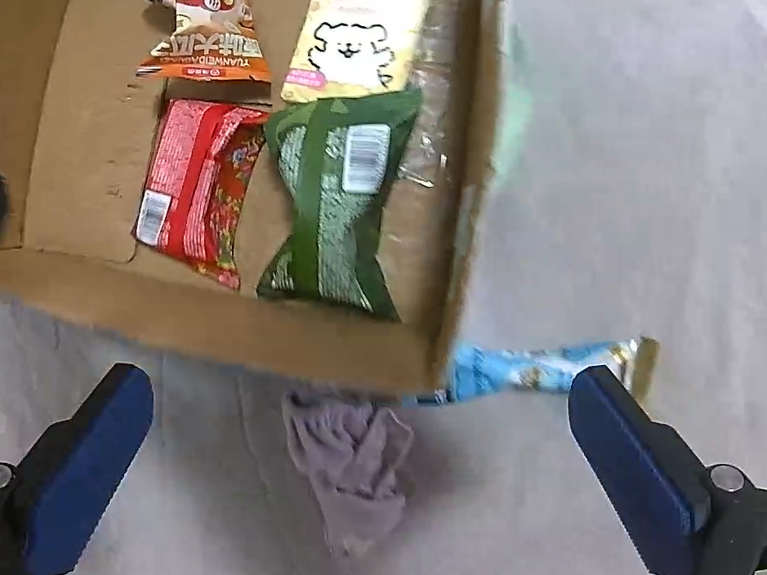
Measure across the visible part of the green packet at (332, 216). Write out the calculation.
Real span ≈ 10.3 cm
Endpoints: (322, 304), (346, 97)
Span in the image = √((346 − 322)² + (304 − 97)²) = 208 px
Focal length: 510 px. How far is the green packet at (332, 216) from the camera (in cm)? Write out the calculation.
Distance from the camera = focal length × real span / span in the image = 510 × 10.3 / 208 = 25.3 cm
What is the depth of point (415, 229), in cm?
26.6
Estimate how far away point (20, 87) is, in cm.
29.5
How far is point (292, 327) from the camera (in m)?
0.23
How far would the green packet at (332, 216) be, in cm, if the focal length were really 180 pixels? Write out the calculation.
Distance from the camera = focal length × real span / span in the image = 180 × 10.3 / 208 = 8.9 cm
